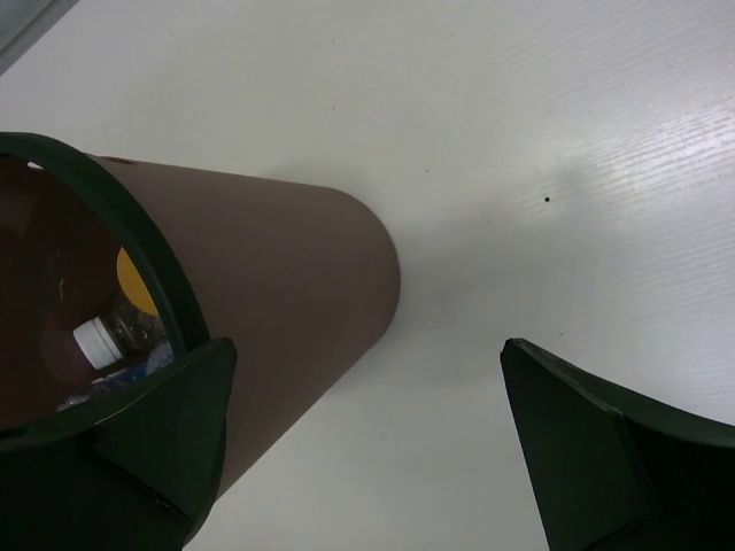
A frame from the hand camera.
From where this photo was taken, how far away is the surface at [356, 299]?
[A] 61.6 cm
[B] 29.4 cm
B
Is the surface at [536, 434] farther from the camera than the surface at [323, 172], or is it the other way around?
[A] the surface at [536, 434]
[B] the surface at [323, 172]
B
Tell me the distance from the camera to the surface at [548, 132].
[A] 17.0 cm
[B] 31.4 cm
B
Let me know the depth of the surface at [60, 313].
[A] 60.4 cm
[B] 125.3 cm
[C] 29.1 cm
[D] 14.0 cm
C
If you measured from the camera, would the surface at [214, 142] or the surface at [660, 290] be closer?
[A] the surface at [660, 290]
[B] the surface at [214, 142]
A
